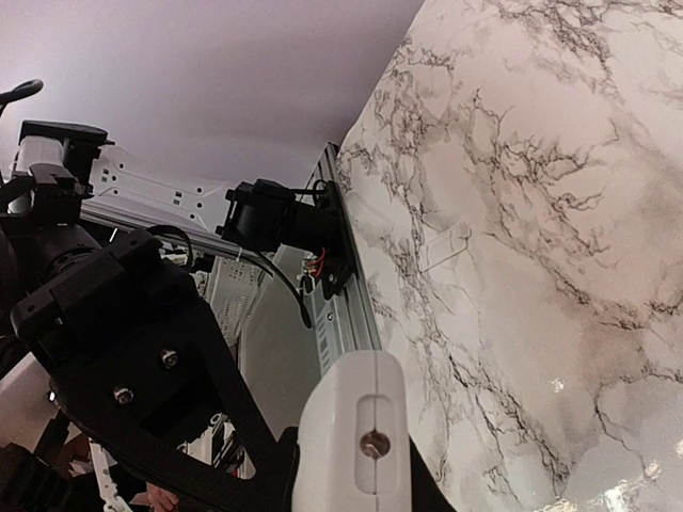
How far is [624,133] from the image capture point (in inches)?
6.10

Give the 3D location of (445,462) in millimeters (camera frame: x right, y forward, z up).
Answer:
(78, 220, -145)

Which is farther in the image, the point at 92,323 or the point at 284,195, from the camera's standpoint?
the point at 284,195

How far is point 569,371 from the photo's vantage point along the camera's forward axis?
16.1 cm

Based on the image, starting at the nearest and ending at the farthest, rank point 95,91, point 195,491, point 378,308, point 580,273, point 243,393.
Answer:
point 195,491 → point 243,393 → point 580,273 → point 378,308 → point 95,91

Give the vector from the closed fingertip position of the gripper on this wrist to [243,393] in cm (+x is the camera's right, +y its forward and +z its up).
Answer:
(-3.1, 1.7, 0.6)

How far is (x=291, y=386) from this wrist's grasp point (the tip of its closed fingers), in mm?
447

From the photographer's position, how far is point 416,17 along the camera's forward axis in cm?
44.3

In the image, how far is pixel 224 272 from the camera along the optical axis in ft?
2.612

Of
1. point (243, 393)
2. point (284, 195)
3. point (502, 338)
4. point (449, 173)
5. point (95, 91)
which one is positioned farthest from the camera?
point (95, 91)

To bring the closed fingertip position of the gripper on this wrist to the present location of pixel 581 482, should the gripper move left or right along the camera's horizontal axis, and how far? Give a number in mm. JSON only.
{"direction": "right", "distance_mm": 122}

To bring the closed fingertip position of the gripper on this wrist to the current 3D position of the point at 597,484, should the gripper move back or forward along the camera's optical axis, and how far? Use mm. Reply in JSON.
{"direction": "forward", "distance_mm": 28}

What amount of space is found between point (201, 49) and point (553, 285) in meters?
0.572

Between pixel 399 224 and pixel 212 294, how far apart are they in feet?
1.837

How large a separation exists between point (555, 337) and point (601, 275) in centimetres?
4.3

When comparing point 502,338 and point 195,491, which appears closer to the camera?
point 195,491

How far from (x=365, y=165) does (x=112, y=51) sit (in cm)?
45.9

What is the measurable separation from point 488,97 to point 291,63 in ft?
1.208

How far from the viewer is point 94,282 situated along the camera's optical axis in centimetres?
10.4

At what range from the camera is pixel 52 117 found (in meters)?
0.523

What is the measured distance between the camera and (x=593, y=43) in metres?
0.177

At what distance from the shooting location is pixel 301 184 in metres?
0.714

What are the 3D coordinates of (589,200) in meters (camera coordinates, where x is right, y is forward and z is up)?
(0.147, 0.174, 0.031)

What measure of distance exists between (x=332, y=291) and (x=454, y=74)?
289 millimetres

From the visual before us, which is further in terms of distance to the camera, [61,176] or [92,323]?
[61,176]

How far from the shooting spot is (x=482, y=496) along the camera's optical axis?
0.594 feet

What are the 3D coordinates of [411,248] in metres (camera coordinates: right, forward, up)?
(0.072, 0.335, 0.005)
